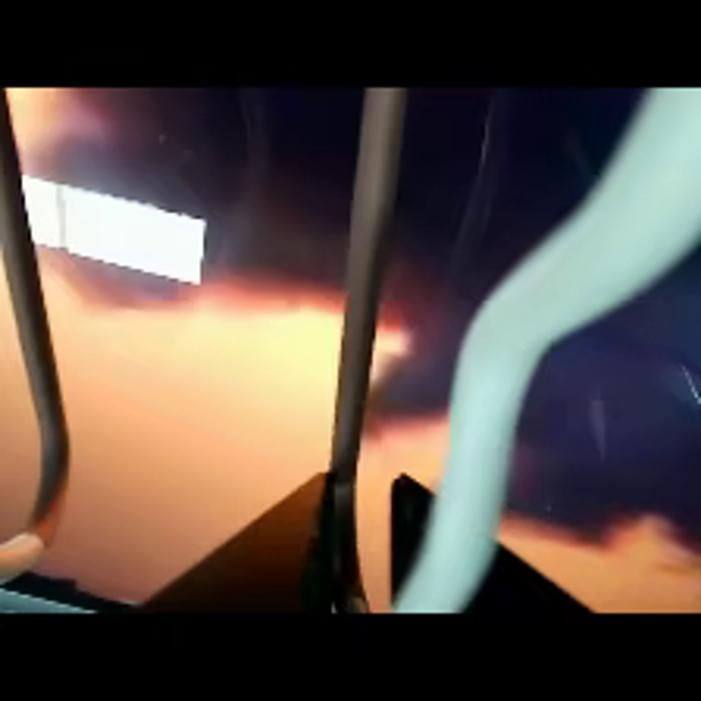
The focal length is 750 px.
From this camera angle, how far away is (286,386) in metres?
0.196

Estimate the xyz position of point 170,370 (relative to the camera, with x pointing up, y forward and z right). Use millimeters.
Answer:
(-2, 202, -42)

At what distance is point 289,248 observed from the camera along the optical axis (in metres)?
0.177

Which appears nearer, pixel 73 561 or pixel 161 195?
pixel 161 195

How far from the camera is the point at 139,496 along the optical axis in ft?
0.742

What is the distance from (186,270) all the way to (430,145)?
67 mm

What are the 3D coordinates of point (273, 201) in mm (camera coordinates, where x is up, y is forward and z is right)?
(37, 173, -12)

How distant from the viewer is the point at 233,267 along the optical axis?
0.600 ft

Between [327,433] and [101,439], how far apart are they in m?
0.068

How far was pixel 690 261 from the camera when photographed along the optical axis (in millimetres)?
159

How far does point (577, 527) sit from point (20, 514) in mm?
171

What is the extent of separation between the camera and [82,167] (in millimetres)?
179

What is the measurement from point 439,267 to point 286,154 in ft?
0.140

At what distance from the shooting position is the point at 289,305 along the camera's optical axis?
0.185 m

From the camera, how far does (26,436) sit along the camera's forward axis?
0.225 m

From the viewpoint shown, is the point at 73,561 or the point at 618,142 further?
the point at 73,561

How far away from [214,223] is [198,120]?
0.94 inches

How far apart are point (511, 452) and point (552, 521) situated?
0.024m

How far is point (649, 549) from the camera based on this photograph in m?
0.196

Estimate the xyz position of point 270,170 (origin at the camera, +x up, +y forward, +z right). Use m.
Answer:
(0.043, 0.169, -0.013)

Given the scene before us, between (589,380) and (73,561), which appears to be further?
(73,561)
